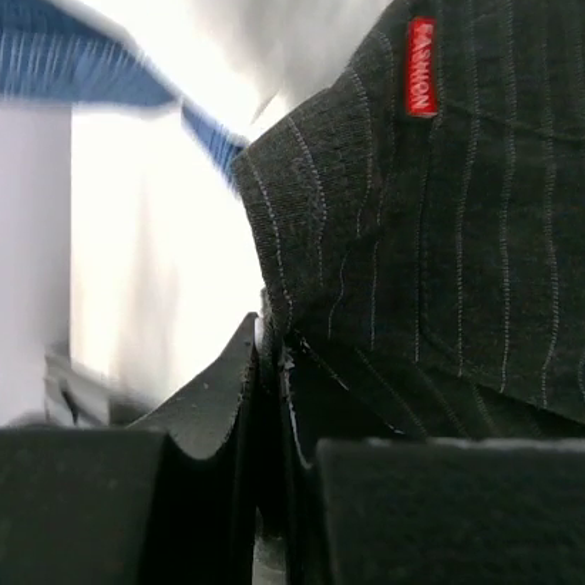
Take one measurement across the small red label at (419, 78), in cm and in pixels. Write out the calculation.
Actual size ≈ 3.4 cm
Endpoints: (419, 17), (420, 117)
Size in pixels = √((420 − 419)² + (117 − 17)²) = 100 px
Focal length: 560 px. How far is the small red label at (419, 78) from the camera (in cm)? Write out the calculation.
Distance from the camera = focal length × actual size ÷ size in pixels = 560 × 3.4 ÷ 100 = 19.0 cm
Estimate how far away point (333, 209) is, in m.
0.144
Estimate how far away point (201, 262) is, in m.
0.483
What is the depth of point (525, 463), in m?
0.033
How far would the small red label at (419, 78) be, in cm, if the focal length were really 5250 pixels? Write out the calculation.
Distance from the camera = focal length × actual size ÷ size in pixels = 5250 × 3.4 ÷ 100 = 178.5 cm
